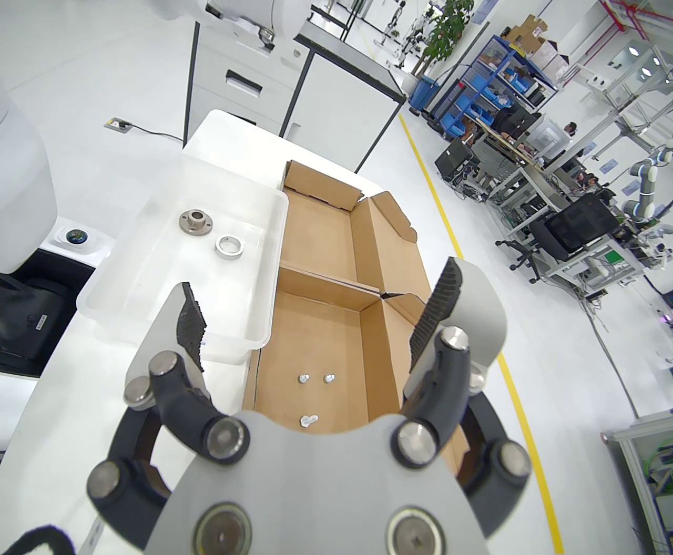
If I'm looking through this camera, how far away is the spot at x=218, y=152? 0.62 m.
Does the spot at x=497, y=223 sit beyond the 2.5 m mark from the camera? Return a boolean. True
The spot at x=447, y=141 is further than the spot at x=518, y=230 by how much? 1.38 m.
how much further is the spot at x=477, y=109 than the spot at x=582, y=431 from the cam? 3.09 m.
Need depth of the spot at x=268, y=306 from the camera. 0.33 m.
